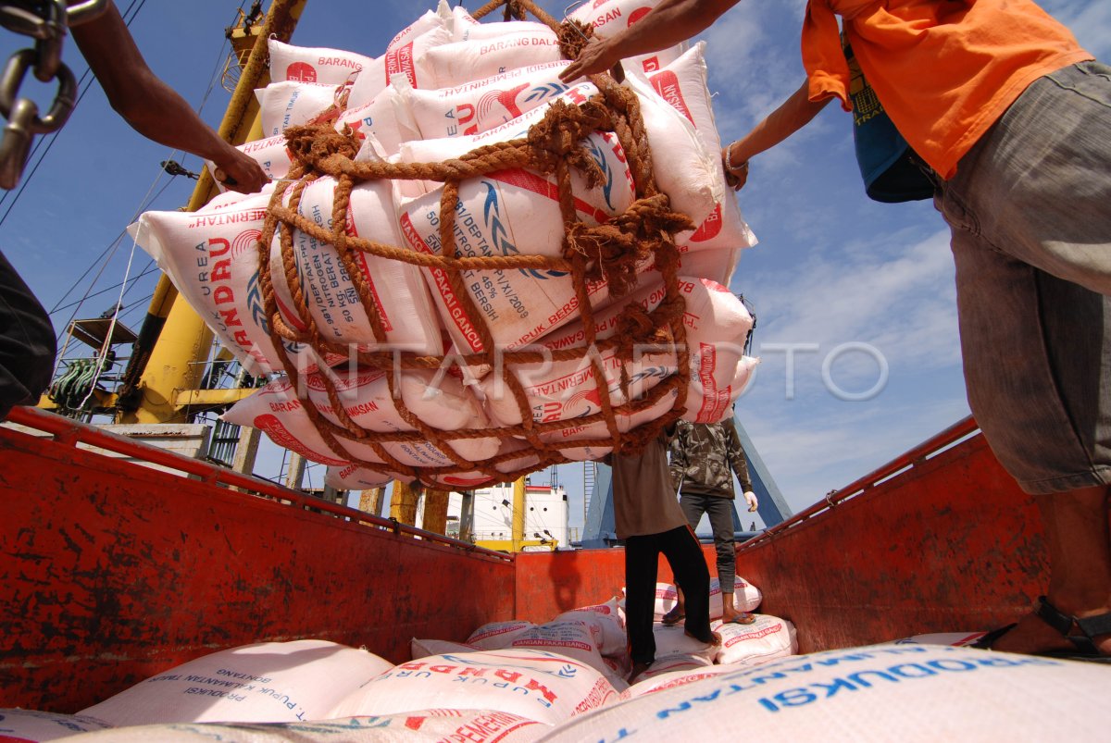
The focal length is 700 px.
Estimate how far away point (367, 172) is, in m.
2.352
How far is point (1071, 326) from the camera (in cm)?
173.8
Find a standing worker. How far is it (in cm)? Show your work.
Location: (652, 539)
Opposite edges: (645, 447), (650, 664)
Apparent size = √((650 - 645)² + (664 - 447)²) = 217 px
Actual size ≈ 112.6 cm
Depth = focal length · actual size / apparent size = 700 · 112.6 / 217 = 363.2 cm
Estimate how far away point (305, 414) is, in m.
2.737
